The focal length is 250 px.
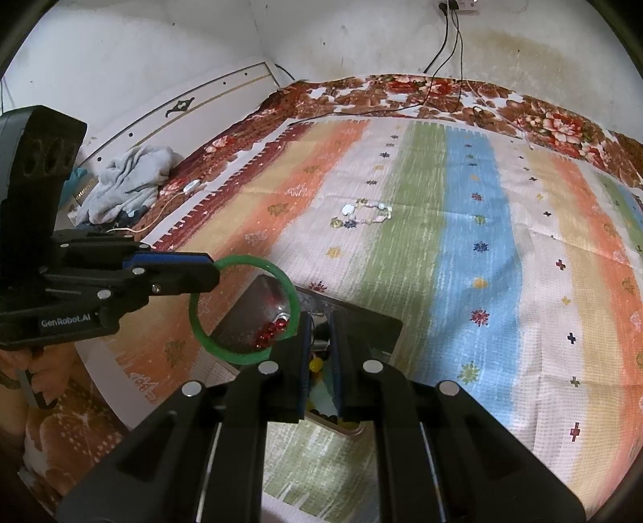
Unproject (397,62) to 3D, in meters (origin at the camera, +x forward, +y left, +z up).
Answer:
(0.787, -0.334, 0.871)

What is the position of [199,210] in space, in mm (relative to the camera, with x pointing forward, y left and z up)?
(475, 260, 106)

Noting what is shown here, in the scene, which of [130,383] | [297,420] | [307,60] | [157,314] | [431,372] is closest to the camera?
[297,420]

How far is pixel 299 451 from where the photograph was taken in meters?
0.17

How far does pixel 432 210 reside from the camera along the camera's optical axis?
350 mm

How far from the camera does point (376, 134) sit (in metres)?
0.57

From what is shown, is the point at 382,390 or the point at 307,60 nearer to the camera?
the point at 382,390

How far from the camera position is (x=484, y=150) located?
45.0 cm

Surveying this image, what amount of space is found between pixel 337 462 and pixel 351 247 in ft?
0.84

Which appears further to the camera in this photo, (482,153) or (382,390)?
(482,153)

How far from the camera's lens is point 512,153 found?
43.1cm

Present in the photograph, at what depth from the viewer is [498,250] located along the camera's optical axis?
272 mm

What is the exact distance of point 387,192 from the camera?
1.313ft

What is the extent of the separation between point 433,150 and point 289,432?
57.4cm

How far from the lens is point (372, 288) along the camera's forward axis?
28.2 cm

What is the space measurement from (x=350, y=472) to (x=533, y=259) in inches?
13.20

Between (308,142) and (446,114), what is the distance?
467 millimetres
